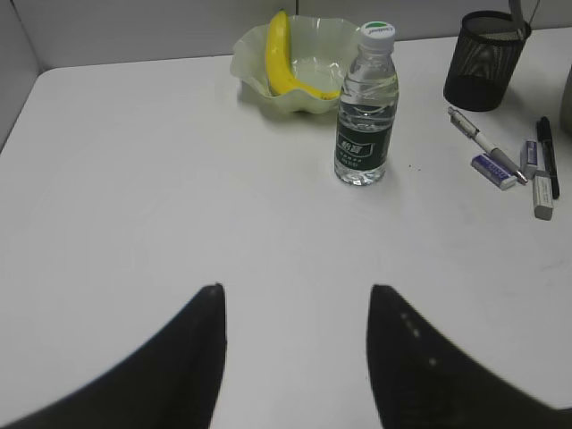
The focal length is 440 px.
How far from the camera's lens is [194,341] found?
0.087 meters

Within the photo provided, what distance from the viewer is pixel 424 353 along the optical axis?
83 millimetres

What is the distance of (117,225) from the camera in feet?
1.505

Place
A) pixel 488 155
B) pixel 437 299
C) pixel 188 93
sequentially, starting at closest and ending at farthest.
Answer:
pixel 437 299
pixel 488 155
pixel 188 93

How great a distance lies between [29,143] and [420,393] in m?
0.595

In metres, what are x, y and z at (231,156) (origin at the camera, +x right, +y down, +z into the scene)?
(-0.067, -0.049, 0.533)

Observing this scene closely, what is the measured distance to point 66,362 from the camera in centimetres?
35.9

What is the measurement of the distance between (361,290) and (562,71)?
0.507 m

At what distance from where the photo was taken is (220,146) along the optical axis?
0.546 metres

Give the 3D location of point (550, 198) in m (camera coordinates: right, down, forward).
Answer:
(0.278, 0.002, 0.466)

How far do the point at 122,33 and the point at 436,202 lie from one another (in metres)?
0.507

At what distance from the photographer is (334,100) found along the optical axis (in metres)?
0.546

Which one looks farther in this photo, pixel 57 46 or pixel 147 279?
pixel 57 46

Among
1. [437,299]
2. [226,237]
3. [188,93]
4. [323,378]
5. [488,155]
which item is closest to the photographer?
[323,378]

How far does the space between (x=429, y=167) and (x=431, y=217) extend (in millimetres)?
79

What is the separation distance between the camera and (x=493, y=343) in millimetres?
366

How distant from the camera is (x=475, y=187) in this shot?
0.491 meters

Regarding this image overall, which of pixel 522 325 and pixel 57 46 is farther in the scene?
pixel 57 46

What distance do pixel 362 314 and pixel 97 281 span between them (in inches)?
9.61

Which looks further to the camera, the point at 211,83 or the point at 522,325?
the point at 211,83

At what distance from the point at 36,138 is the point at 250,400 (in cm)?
43.2

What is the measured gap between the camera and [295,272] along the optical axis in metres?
0.416

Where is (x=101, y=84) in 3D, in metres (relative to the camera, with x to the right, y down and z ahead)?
(-0.269, -0.164, 0.645)
